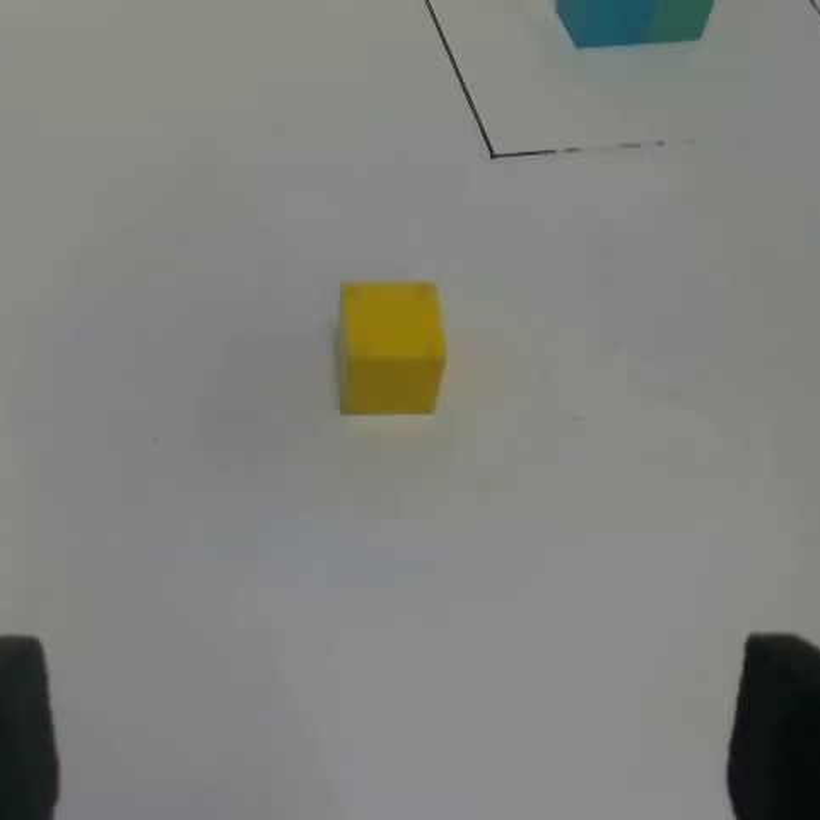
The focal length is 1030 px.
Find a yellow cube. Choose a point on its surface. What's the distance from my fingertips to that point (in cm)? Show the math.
Where the fingertips would meet: pixel (404, 669), depth: about 12.4 cm
Yellow cube: pixel (392, 349), depth: about 41.1 cm
Ahead = object depth - fingertip depth = 41.1 - 12.4 = 28.7 cm
Right of the fingertips: about 0.3 cm
Down from the fingertips: about -5.7 cm
Straight-line distance = sqrt(ahead^2 + right^2 + down^2) = sqrt(28.7^2 + 0.3^2 + (-5.7)^2) = 29.3 cm
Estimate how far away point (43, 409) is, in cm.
43.2
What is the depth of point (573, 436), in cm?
44.4
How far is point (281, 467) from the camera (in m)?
0.42
